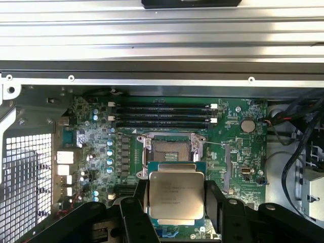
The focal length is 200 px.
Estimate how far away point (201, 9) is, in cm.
32.4
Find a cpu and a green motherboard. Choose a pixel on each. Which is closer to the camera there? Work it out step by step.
Cpu: pixel (176, 194), depth ≈ 14.2 cm
Green motherboard: pixel (231, 126), depth ≈ 30.2 cm
Depths: 14.2 < 30.2
Closer: cpu
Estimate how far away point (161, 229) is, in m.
0.305
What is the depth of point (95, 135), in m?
0.310
